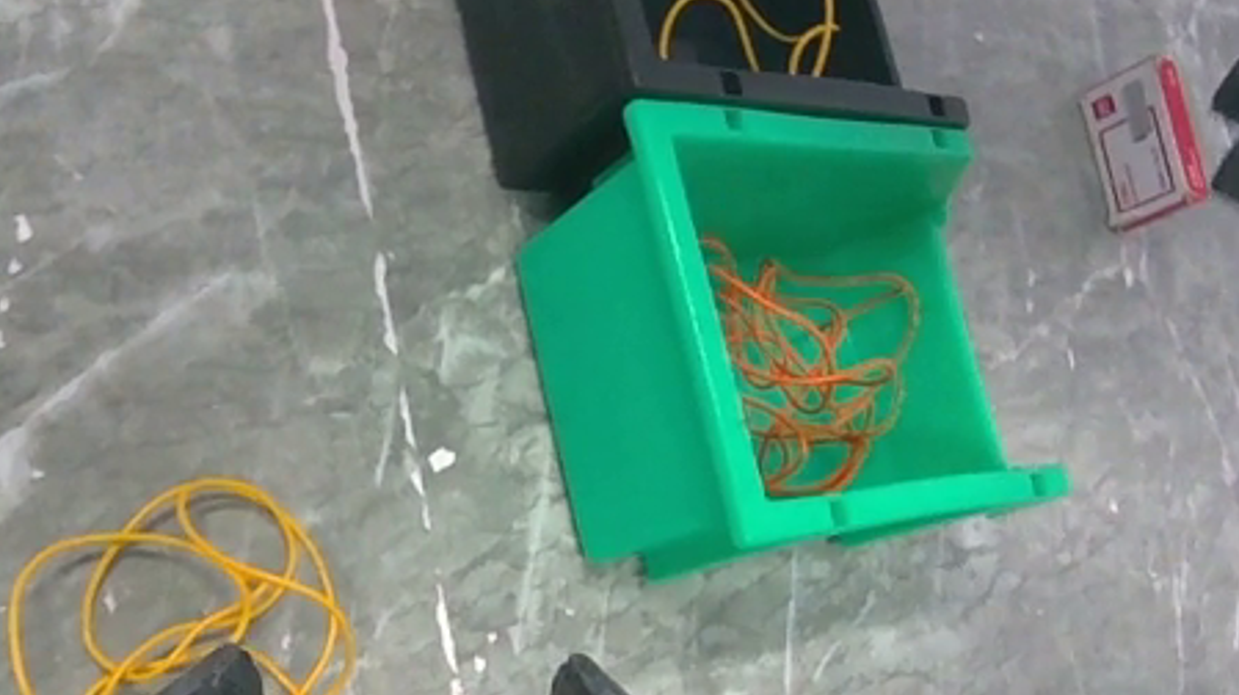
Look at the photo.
**Question:** With the camera as the reference point, is the small red-and-white box at 1132,106 farther or closer than the adjoining green bin at 818,188? Format: JSON
**Answer:** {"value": "farther"}

**Question:** Pretend the robot grabs the small red-and-white box at 1132,106 and brings it to the adjoining green bin at 818,188. Does the gripper carry it left or right in the frame? Format: JSON
**Answer:** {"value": "left"}

